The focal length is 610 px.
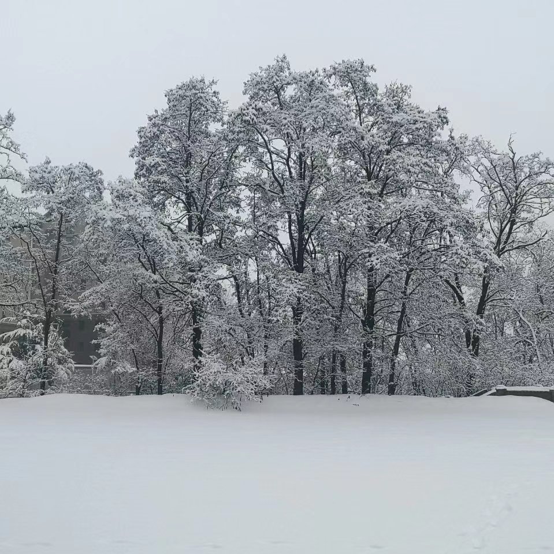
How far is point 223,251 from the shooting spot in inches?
915

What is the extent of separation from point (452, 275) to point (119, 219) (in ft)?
41.9

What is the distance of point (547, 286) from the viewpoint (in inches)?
1134

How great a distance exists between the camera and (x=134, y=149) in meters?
23.8

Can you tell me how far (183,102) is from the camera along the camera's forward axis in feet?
76.3

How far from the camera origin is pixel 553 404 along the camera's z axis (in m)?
18.7

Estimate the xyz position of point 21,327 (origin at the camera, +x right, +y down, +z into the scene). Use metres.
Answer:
(-11.30, 2.22, 27.11)

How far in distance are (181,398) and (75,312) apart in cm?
1017

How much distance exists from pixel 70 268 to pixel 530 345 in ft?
68.6

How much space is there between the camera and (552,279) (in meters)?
28.3

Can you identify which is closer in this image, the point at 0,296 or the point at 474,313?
the point at 474,313

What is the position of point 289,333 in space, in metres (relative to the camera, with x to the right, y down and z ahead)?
(0.42, 1.93, 21.12)

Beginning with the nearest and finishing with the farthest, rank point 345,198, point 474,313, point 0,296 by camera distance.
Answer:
point 345,198 → point 474,313 → point 0,296

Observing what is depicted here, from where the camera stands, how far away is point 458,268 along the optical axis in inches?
846

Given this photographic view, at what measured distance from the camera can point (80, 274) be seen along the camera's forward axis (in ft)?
92.4

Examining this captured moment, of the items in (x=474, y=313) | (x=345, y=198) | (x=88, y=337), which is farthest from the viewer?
(x=88, y=337)

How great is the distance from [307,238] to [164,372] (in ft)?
27.5

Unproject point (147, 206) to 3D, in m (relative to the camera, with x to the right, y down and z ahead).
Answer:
(-4.29, -2.34, 20.33)

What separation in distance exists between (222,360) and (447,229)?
27.8ft

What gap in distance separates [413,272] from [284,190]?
571 centimetres

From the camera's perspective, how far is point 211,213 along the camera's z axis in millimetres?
23250

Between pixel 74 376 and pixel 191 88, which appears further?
pixel 74 376

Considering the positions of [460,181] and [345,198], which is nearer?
[345,198]
